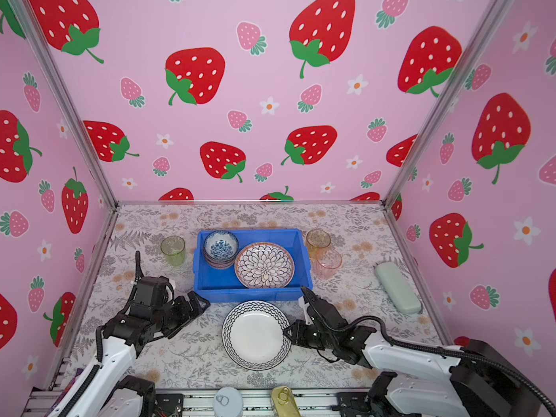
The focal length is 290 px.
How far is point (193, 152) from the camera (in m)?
1.095
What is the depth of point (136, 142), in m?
1.065
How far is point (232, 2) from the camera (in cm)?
74.2
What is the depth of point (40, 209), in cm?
83.2
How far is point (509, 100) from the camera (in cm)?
72.2
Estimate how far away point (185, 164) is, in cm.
113.6
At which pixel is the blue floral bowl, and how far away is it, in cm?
(220, 245), 100.8 cm
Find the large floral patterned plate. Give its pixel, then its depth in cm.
(260, 265), 102.7 cm
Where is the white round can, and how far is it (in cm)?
(228, 402), 71.7 cm
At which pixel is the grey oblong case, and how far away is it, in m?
(389, 274), 0.982 m
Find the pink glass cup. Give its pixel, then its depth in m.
(328, 263), 1.044 m
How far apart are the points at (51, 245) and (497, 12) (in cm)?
135.9
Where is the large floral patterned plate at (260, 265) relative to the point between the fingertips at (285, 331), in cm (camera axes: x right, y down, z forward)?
-6.2, -18.0, 15.6
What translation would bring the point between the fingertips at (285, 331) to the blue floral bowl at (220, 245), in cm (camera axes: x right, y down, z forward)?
-20.0, -25.3, 13.6
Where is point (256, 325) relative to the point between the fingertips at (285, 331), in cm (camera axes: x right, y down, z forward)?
-8.6, -1.2, 2.2
